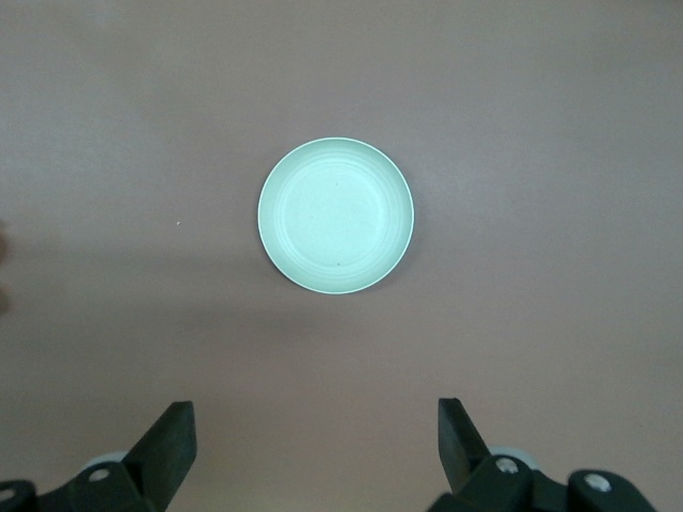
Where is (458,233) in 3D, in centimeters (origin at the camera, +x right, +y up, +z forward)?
(17.2, 3.7, 62.1)

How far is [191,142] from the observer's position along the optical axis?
612 mm

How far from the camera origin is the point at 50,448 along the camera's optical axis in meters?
0.67

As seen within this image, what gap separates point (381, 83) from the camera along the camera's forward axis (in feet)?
1.97

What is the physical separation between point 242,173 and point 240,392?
0.34 metres

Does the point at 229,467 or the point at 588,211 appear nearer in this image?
the point at 588,211

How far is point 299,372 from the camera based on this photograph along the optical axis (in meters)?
0.65

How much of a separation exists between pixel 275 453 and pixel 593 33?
79.6cm

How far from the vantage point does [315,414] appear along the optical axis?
25.77 inches

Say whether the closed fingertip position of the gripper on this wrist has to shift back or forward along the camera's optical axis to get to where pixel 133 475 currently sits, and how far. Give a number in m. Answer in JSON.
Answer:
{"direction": "back", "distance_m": 0.052}

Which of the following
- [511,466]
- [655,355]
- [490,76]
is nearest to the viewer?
[511,466]

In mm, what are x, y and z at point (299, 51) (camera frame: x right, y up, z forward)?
(-65, 299, 596)

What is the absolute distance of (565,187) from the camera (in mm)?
611

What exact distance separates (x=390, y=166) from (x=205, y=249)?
0.995 feet

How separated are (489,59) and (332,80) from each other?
0.23m

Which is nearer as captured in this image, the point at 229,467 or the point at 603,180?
the point at 603,180

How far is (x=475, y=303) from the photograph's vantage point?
2.072ft

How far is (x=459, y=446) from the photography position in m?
0.12

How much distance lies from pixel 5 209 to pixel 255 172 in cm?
39.0

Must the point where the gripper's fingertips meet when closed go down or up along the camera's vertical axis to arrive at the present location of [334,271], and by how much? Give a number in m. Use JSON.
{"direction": "up", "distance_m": 0.039}

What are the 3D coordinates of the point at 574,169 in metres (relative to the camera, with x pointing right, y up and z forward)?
(0.342, 0.131, 0.608)

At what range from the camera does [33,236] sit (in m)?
0.63

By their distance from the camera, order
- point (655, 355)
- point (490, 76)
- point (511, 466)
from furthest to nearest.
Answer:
point (655, 355) → point (490, 76) → point (511, 466)

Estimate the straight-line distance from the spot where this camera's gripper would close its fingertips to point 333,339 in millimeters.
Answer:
482

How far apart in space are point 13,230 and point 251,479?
541 mm

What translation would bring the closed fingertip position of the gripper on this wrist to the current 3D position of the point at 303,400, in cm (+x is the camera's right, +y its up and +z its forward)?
(-5.3, -16.6, 48.9)
